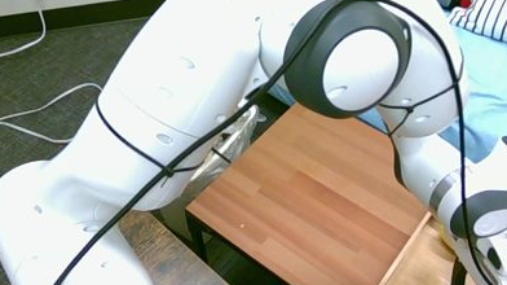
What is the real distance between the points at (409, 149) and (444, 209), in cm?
9.4
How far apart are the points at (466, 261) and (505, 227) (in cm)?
17.6
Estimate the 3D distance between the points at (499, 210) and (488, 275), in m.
0.169
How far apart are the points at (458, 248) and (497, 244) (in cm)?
13.0
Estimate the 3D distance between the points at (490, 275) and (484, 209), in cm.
17.7
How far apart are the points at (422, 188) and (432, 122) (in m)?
0.224
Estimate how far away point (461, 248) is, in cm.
86.4
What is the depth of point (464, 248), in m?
0.852
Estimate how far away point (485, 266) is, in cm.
79.6
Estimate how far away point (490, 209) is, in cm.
66.5
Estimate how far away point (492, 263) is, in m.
0.750
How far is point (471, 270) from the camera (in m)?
0.831
